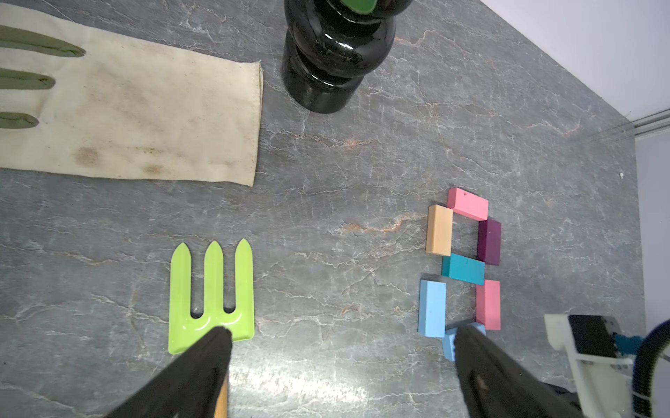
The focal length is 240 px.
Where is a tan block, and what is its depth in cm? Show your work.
Position in the image: (440, 215)
Endpoints: (438, 254), (440, 206)
Size in pixels = sqrt((440 - 438)^2 + (254 - 206)^2) = 48 px
Real size ≈ 6.0 cm
Distance = focal length * real size / size in pixels = 240 * 6.0 / 48 = 30.0 cm
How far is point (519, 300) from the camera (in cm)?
35.7
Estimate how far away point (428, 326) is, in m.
0.280
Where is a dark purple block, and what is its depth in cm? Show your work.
Position in the image: (489, 227)
Endpoints: (488, 263), (490, 218)
Size in pixels = sqrt((490 - 488)^2 + (263 - 218)^2) = 45 px
Real size ≈ 6.1 cm
Distance = focal length * real size / size in pixels = 240 * 6.1 / 45 = 32.5 cm
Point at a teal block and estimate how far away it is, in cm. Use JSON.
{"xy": [464, 269], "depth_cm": 31.2}
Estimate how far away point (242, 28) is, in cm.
26.9
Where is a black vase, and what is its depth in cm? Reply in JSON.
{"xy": [338, 44], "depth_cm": 19.7}
